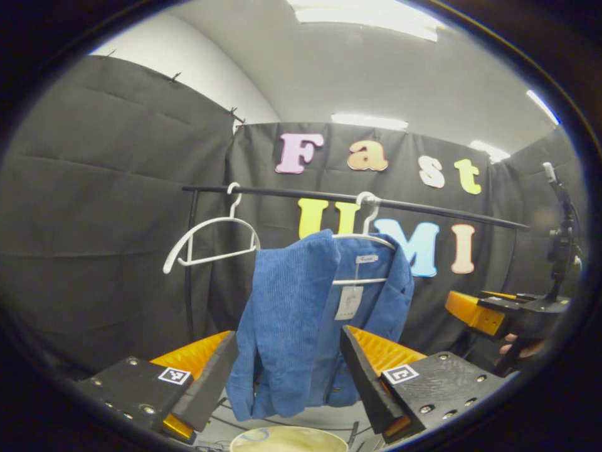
Question: Verify: the blue jacket seen at (308,314) has smaller depth from the camera than the black rail seen at (352,199).
Answer: Yep

Question: Give the depth of the spot at (311,81) relative to the camera. [mm] Roughly is fine.
Answer: 1812 millimeters

Question: Depth estimate for the spot at (285,166), please. [mm] Roughly is fine.
Answer: 1175 millimeters

Question: In this picture, how far from the camera is the spot at (429,316)? [mm] Roughly is fine.
Answer: 823 millimeters

